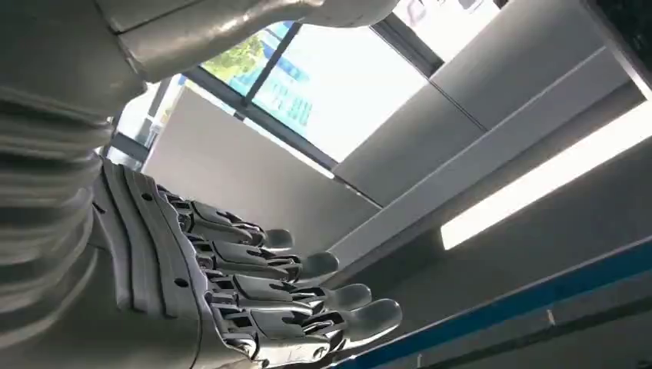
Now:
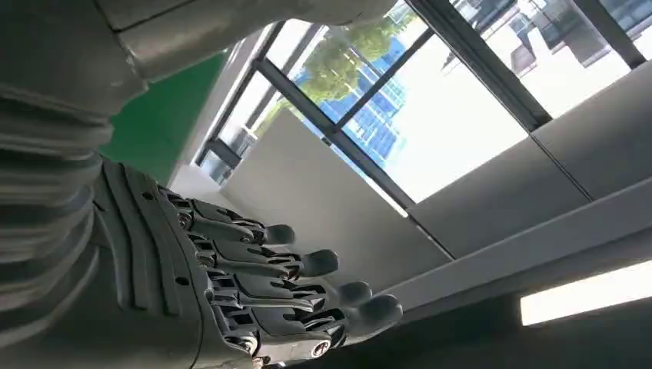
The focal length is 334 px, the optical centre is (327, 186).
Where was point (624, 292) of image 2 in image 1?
[516, 202]
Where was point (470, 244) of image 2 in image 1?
[394, 191]
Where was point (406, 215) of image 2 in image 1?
[332, 176]
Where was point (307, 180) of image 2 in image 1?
[228, 159]
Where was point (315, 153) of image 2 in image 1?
[231, 130]
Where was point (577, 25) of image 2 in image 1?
out of view
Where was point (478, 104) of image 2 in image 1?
[379, 57]
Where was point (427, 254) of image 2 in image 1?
[358, 208]
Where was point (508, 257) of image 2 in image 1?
[428, 195]
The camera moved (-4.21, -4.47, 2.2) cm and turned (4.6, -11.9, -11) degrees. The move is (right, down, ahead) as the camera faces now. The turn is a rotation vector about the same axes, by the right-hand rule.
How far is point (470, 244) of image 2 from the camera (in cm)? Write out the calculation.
Match in image 1: (394, 191)
Lens distortion: small
Corrected for the turn = (394, 191) rotated by (-4.6, 11.9, 11) degrees = (466, 240)
Parallax in x = 466 - 470 = -4 px, too small to triangulate
Estimated depth ~ 324.8 cm
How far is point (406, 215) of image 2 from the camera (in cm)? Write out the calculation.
Match in image 1: (332, 176)
Lens distortion: small
Corrected for the turn = (332, 176) rotated by (-4.6, 11.9, 11) degrees = (402, 211)
Parallax in x = 402 - 406 = -4 px, too small to triangulate
Estimated depth ~ 337.6 cm
